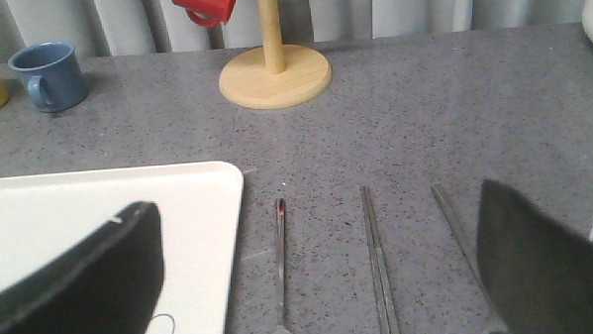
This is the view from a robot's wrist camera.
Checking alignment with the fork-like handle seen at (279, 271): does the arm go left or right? I'd say left.
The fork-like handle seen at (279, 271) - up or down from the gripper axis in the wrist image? Nudge it down.
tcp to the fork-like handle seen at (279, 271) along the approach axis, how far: Estimated 22.5 cm.
